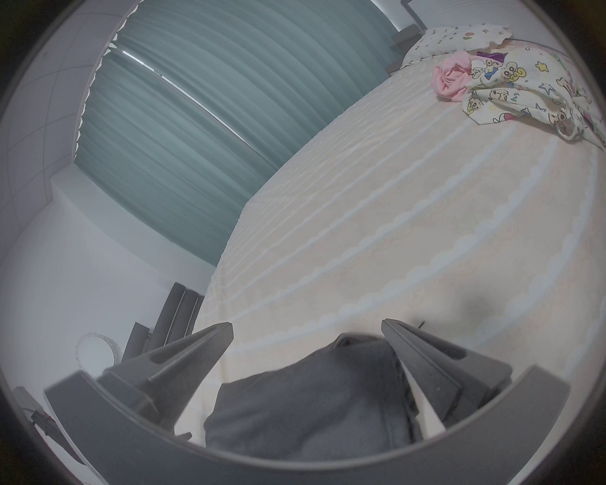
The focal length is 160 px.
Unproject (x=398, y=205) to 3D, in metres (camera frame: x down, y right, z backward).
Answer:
(-0.052, 0.132, -0.204)

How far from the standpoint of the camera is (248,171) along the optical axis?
55.33 inches

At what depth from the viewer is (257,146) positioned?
1.265m

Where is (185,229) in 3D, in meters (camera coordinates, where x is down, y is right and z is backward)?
(-0.163, -1.449, -1.755)

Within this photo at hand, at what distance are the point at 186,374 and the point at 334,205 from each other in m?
0.319

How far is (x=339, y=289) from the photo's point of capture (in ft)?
0.663

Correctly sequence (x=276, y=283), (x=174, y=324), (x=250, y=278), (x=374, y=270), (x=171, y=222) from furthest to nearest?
(x=171, y=222) → (x=174, y=324) → (x=250, y=278) → (x=276, y=283) → (x=374, y=270)

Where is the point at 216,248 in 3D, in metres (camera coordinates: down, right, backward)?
(0.079, -1.135, -1.995)

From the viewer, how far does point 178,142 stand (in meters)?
1.128

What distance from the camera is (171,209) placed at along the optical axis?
155.6 cm

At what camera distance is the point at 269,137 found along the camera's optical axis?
1.218 metres

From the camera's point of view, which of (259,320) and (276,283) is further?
(276,283)

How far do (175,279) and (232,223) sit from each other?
0.999 m

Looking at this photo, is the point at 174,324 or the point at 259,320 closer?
the point at 259,320

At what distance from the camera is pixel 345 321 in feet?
0.561

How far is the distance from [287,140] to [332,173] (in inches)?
43.51

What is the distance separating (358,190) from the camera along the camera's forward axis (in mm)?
287

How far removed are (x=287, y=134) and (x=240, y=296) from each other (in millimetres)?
1329

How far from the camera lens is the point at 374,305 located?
6.22 inches

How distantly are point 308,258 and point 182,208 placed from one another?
6.326ft

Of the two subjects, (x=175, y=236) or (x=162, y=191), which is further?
(x=175, y=236)

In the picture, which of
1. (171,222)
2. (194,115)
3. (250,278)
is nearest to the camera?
(250,278)

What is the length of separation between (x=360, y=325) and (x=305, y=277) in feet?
0.405
